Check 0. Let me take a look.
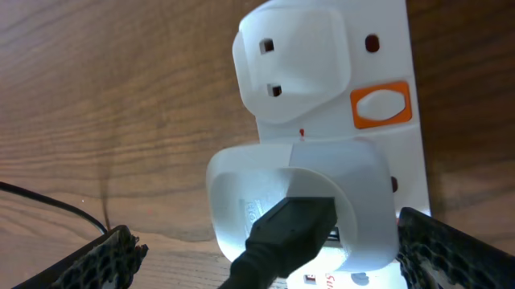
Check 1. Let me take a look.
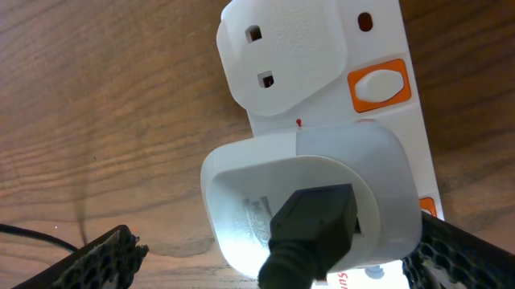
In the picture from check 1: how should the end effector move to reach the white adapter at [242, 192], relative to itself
0 cm left; 2 cm up; 0 cm back
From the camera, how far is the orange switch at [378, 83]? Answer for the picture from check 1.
~9 cm
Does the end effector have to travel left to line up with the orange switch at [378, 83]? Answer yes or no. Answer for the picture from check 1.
no
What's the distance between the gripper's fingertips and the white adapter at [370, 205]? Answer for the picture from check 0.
~4 cm
